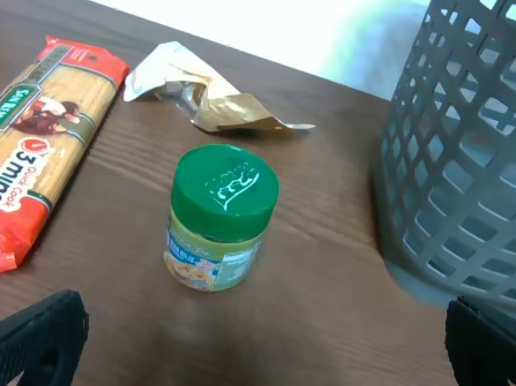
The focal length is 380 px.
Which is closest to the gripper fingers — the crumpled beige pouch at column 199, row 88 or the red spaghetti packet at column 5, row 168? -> the red spaghetti packet
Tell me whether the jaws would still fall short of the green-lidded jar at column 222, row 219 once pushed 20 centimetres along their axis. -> no
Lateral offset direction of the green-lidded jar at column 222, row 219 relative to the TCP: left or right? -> left
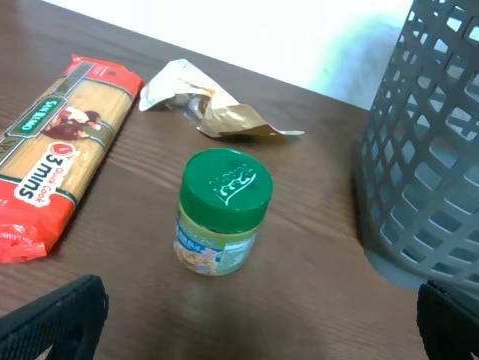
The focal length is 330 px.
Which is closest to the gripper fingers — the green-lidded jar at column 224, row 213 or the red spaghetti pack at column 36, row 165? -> the green-lidded jar
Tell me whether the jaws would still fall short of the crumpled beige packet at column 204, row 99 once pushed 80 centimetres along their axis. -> no
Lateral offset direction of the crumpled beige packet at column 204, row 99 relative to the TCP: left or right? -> left
